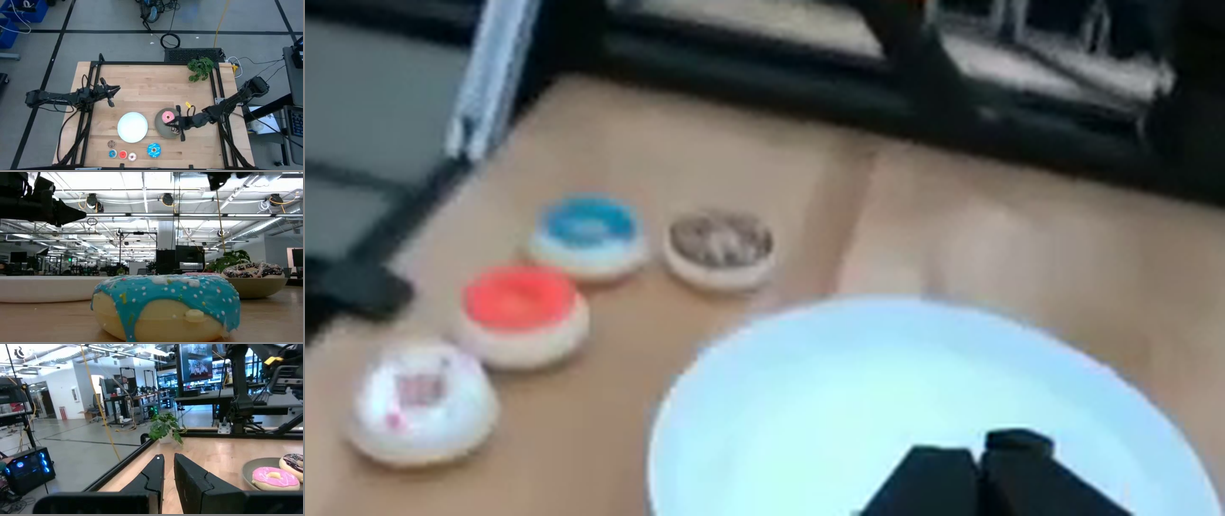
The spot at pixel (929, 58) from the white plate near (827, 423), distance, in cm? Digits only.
27.5
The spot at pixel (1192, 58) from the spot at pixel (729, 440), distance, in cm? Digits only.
34.1
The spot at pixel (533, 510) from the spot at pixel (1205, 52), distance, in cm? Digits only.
40.6
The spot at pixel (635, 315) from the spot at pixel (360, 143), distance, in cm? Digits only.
186.6
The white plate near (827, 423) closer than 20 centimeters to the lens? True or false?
false
